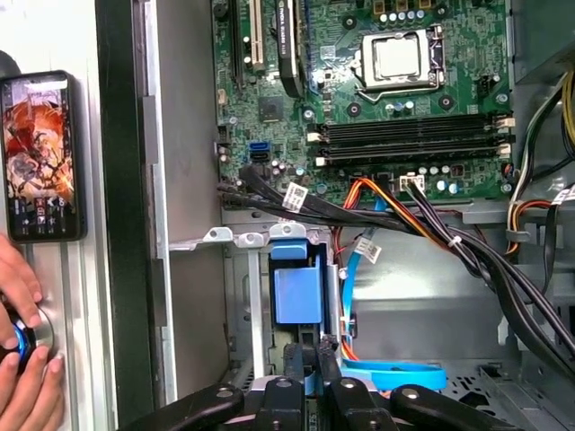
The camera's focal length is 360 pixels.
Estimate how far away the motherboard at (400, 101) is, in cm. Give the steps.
Real size ≈ 24.3 cm
Edge pixels: (216, 101), (509, 101)
Size in pixels = 509 − 216 = 293 px
Depth = focal length × real size ÷ size in pixels = 360 × 24.3 ÷ 293 = 29.9 cm
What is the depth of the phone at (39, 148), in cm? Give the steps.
Real size ≈ 16.6 cm
Edge pixels: (33, 73), (47, 241)
Size in pixels = √((47 − 33)² + (241 − 73)²) = 169 px
Depth = focal length × real size ÷ size in pixels = 360 × 16.6 ÷ 169 = 35.4 cm
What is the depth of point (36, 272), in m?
0.367
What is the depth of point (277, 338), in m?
0.174
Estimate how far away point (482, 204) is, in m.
0.297
